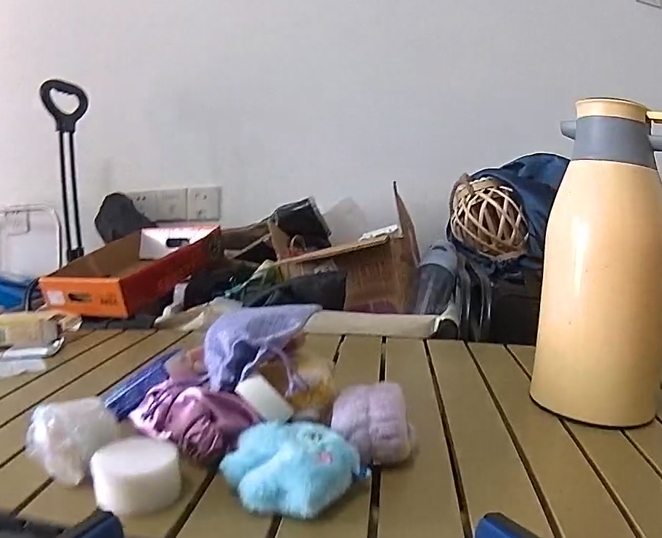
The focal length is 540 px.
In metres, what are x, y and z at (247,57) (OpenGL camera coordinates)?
(-0.202, 0.554, -1.310)

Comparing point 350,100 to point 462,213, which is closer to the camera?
point 462,213

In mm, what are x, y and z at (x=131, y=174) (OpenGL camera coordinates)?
(-521, 269, -1363)

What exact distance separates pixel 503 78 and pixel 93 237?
3.751 ft

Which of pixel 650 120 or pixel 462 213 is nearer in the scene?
pixel 650 120

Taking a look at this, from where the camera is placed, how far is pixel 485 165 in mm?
1284

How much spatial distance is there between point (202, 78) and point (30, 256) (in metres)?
0.70

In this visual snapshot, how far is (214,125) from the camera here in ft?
4.38

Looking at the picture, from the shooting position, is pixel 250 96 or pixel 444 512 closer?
pixel 444 512

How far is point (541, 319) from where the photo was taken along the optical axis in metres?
0.51

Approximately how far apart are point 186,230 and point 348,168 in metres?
0.42

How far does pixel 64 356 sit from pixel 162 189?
2.496 feet

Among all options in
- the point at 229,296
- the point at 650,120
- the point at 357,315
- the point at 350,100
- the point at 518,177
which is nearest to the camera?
the point at 650,120

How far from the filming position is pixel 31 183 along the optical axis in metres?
1.39

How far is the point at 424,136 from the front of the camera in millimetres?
1292

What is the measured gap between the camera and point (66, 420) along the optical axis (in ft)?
1.07

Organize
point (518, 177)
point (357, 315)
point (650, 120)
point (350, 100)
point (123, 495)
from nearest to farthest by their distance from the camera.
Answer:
point (123, 495) < point (650, 120) < point (357, 315) < point (518, 177) < point (350, 100)

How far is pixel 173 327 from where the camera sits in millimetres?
849

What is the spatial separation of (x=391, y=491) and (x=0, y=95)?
1.62 metres

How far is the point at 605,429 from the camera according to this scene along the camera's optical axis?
44.3 centimetres

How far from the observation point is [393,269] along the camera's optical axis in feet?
3.09

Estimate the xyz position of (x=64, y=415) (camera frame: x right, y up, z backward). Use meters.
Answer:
(-0.185, -0.095, -0.330)

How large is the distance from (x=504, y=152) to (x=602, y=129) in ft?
2.79
